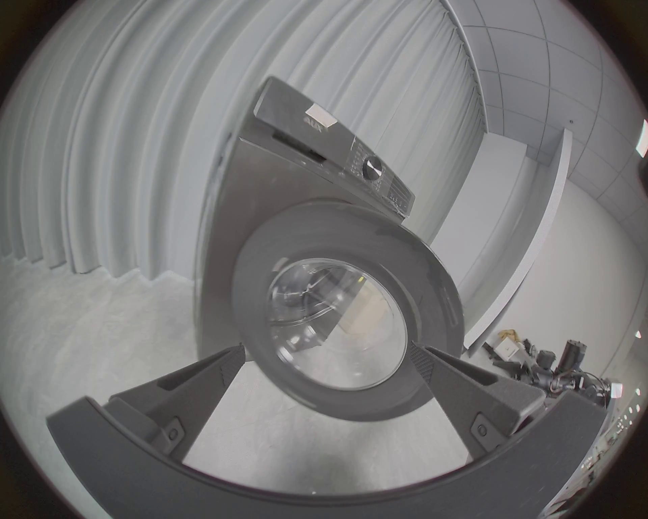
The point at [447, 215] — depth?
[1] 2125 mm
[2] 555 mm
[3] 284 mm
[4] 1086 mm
1
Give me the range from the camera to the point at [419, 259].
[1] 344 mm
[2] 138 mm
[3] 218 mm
3
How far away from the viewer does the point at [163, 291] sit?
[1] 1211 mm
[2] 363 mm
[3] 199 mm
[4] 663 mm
4
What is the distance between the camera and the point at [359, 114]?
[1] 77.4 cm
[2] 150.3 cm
1
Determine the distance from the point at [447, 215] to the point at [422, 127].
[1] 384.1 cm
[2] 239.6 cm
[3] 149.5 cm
3
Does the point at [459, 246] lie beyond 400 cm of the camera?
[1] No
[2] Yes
1
